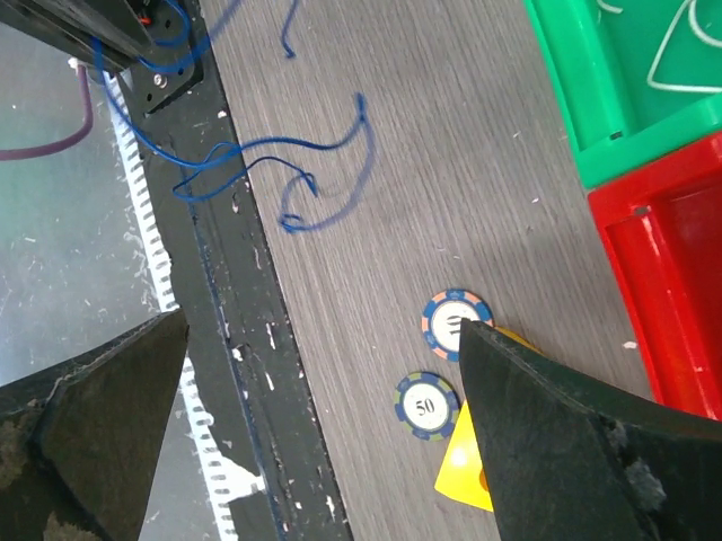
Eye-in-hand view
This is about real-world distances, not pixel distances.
- dist point 276,307 to point 296,377: 5.0 cm
- true distance point 604,197 to point 337,47: 18.5 cm
- camera-to-point 604,197 distance: 19.8 cm
- point 308,471 depth from viewpoint: 33.3 cm
